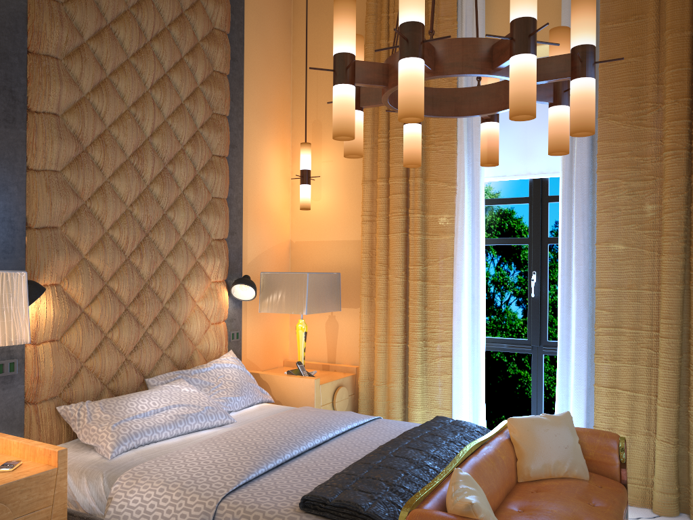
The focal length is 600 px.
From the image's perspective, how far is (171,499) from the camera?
2449mm

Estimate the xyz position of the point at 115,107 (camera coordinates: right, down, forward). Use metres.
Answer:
(-1.31, -0.93, 3.41)

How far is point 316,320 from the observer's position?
16.4 feet

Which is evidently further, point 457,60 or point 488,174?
point 488,174

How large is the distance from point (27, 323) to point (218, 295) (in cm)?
178

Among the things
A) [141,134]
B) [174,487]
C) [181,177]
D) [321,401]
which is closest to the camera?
[174,487]

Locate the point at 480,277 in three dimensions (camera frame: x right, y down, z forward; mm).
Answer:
(946, 33, 4227)

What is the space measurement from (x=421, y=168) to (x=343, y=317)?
53.5 inches

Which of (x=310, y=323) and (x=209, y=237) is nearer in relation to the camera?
(x=209, y=237)

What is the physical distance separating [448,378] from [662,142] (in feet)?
6.74

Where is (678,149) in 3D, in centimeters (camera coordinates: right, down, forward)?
(194, -72, 352)

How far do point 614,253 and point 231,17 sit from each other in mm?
3105

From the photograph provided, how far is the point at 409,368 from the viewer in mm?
4351

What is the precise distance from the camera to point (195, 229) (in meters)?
3.99

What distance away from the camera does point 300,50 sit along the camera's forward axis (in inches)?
200

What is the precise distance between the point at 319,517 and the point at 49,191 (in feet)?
6.89

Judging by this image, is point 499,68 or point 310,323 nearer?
point 499,68

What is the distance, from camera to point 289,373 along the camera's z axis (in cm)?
435

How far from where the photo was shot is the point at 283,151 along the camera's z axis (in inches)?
198

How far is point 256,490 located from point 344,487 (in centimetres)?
38

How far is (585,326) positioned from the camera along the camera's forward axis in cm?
383

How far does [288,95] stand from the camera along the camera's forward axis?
16.7 feet

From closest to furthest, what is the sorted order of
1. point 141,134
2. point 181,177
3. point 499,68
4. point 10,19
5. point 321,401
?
point 499,68
point 10,19
point 141,134
point 181,177
point 321,401
